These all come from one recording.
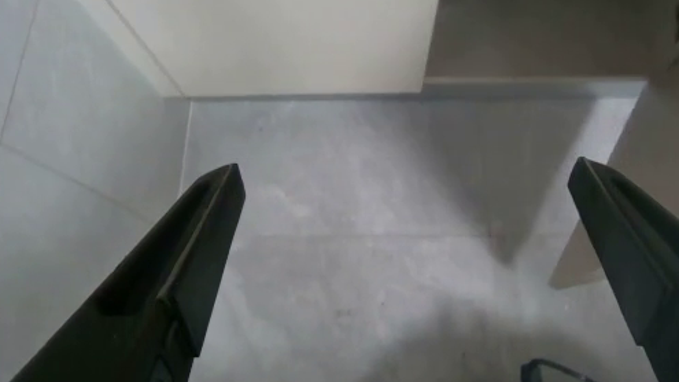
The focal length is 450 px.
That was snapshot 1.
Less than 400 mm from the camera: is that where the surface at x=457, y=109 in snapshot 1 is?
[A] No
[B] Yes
[A] No

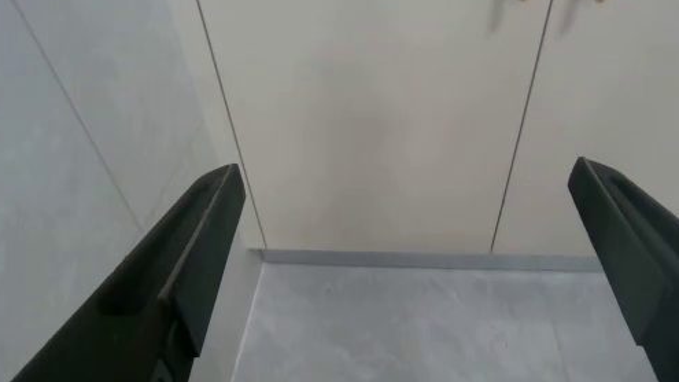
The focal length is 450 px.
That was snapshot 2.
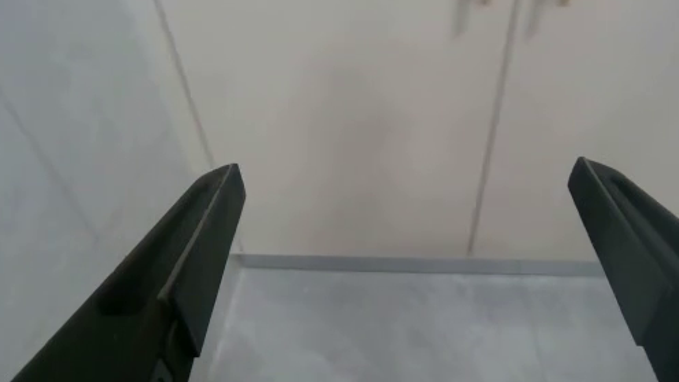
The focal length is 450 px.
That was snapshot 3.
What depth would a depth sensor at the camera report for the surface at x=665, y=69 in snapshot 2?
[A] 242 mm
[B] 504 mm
[B] 504 mm

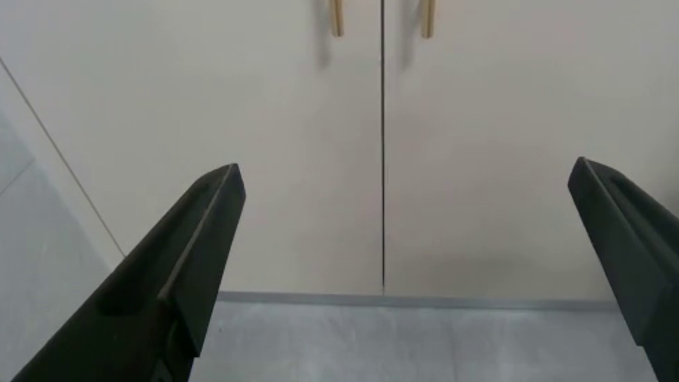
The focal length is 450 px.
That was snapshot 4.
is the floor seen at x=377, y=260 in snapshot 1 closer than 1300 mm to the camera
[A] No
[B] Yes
[B] Yes

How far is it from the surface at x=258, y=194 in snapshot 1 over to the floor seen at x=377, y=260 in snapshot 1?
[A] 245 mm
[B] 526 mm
[A] 245 mm

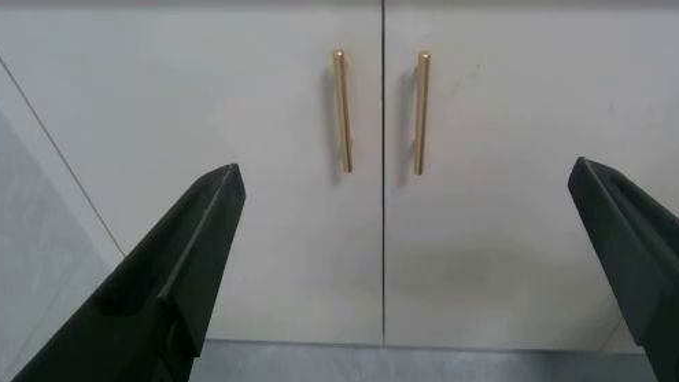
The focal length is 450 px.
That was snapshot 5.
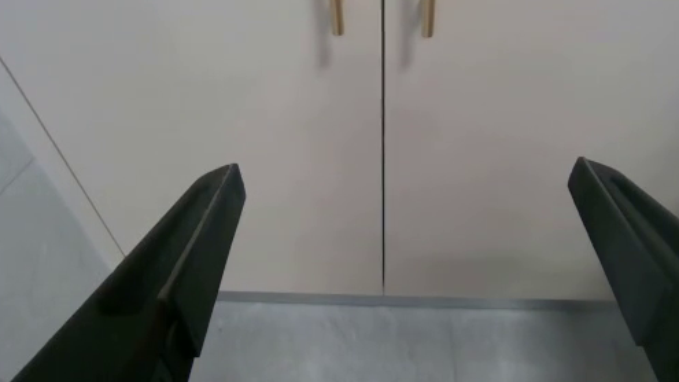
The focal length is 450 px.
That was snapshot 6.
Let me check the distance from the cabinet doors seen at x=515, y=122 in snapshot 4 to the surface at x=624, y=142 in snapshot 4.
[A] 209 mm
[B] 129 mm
[B] 129 mm

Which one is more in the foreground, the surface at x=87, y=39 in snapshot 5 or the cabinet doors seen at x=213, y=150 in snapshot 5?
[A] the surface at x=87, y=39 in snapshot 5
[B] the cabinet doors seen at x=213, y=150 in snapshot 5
[A] the surface at x=87, y=39 in snapshot 5

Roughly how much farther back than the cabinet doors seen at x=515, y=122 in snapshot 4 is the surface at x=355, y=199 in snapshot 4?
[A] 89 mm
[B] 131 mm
[A] 89 mm

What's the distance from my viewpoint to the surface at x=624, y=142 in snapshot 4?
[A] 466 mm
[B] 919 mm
[A] 466 mm

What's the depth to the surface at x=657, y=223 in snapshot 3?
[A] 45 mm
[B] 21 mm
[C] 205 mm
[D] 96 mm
[D] 96 mm

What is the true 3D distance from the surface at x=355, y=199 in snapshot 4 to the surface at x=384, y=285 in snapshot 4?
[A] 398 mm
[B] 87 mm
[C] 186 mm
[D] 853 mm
[C] 186 mm

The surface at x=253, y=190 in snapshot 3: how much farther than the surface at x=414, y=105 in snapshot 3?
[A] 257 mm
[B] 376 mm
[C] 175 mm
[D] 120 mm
[D] 120 mm

